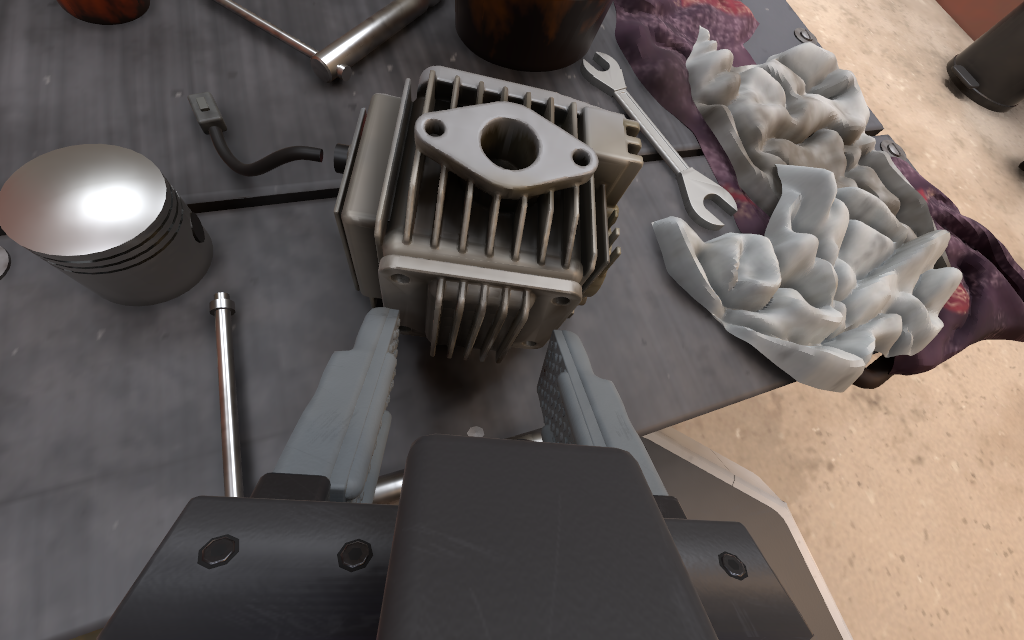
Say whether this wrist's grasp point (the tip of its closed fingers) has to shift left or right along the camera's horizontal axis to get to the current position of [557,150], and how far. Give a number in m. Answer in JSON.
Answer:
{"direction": "right", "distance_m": 0.030}

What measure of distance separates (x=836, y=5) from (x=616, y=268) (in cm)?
190.0

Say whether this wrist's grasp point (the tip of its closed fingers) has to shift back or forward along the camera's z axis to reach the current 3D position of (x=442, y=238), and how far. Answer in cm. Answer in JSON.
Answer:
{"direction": "back", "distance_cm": 2.1}

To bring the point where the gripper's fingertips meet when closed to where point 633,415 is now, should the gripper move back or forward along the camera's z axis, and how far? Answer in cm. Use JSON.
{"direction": "forward", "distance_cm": 4.9}

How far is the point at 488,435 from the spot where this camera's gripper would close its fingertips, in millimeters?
50

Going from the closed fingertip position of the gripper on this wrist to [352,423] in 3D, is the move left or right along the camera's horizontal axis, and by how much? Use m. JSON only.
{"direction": "left", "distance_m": 0.022}

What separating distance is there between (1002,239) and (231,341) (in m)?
1.705

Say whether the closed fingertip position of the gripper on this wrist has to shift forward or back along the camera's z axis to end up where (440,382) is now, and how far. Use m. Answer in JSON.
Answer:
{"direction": "forward", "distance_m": 0.035}

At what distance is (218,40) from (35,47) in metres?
0.082

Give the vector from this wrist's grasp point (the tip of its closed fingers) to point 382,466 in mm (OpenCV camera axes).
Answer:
(-39, 49, 17)

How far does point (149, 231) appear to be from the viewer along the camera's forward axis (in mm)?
152

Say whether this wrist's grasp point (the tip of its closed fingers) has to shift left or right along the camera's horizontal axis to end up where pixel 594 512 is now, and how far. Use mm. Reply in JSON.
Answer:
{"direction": "right", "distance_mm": 24}

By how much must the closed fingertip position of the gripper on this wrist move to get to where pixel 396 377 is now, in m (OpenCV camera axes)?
(-0.037, 0.014, 0.032)

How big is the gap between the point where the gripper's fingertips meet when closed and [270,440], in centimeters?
9.1

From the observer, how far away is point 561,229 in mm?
148

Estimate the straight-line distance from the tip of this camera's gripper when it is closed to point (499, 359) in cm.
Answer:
2.0

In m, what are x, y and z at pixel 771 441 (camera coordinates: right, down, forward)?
(0.451, 0.211, 0.728)

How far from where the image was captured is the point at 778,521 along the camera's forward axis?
1.350ft

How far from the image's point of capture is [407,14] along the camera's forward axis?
26.9cm

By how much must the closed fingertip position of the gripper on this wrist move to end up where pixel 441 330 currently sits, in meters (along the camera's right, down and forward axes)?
(-0.012, -0.008, 0.003)
